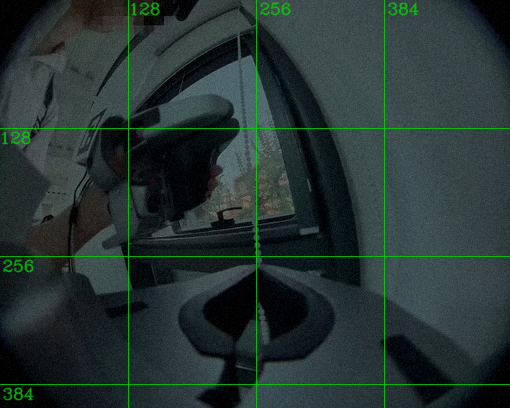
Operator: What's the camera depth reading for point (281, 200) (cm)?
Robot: 46.2 centimetres
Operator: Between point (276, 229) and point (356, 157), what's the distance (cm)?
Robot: 16.6 centimetres
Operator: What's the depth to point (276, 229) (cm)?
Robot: 22.6 centimetres
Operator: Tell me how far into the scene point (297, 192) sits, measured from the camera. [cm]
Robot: 21.4 centimetres
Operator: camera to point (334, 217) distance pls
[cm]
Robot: 15.9 centimetres
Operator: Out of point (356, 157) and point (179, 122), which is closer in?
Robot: point (179, 122)
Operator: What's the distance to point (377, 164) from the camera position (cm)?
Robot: 8.9 centimetres
